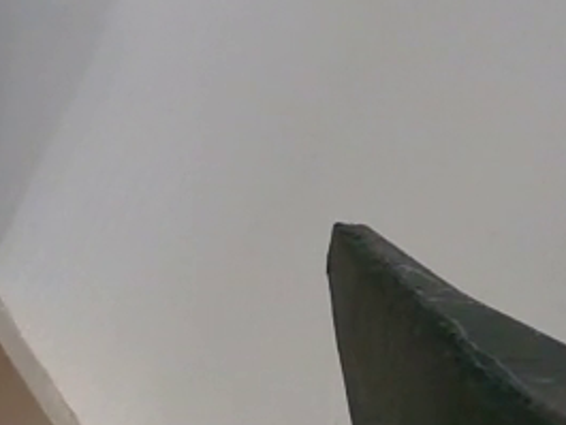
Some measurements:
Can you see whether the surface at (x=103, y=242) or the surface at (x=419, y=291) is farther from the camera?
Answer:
The surface at (x=103, y=242).
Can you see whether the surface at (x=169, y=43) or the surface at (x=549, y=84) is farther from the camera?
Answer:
The surface at (x=549, y=84).
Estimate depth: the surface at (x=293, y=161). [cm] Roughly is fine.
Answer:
About 33 cm.
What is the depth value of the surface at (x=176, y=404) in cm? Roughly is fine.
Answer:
About 33 cm.
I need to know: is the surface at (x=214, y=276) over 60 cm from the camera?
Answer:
Nope.
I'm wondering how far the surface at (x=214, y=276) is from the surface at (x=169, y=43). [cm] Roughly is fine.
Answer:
About 8 cm.
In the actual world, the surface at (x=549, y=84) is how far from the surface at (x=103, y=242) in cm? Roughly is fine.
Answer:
About 19 cm.
